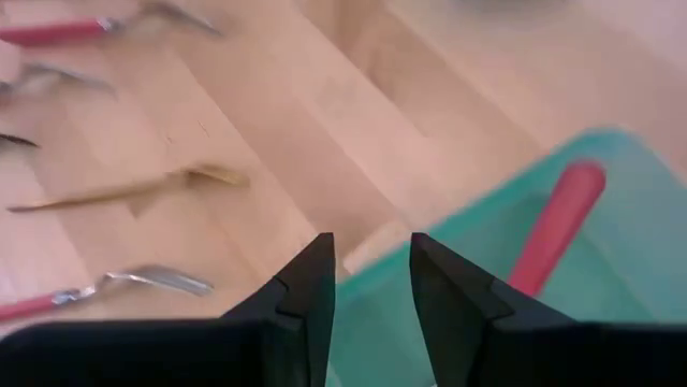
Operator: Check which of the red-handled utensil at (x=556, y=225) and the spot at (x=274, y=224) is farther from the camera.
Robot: The spot at (x=274, y=224)
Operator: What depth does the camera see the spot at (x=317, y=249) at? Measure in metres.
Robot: 0.09 m
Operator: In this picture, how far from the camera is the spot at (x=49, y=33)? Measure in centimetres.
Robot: 28 cm
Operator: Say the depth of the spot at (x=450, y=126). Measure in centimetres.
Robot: 23 cm
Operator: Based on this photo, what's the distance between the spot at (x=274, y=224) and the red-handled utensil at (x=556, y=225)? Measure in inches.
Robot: 6 in
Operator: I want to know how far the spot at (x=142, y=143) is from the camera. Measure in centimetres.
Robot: 26 cm
